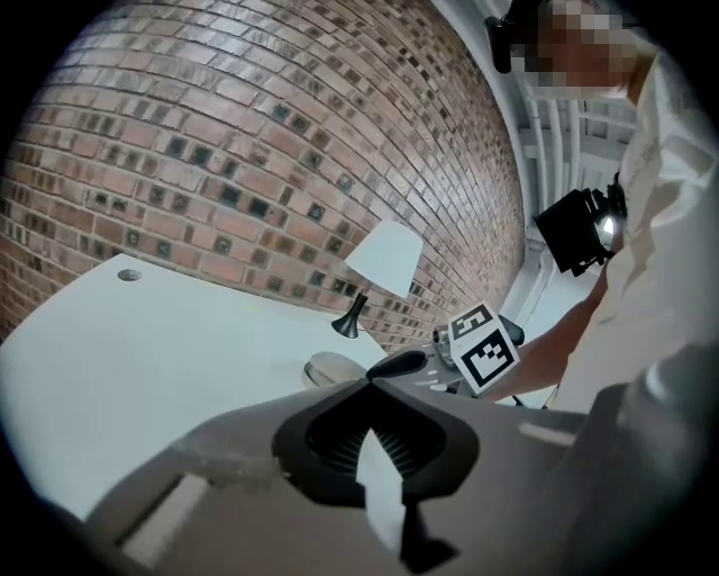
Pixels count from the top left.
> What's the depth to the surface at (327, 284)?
around 0.564 m
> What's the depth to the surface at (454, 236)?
around 0.825 m
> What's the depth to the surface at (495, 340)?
around 0.146 m
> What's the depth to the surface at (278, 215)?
around 0.400 m
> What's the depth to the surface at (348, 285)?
around 0.612 m
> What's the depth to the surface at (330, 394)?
around 0.081 m
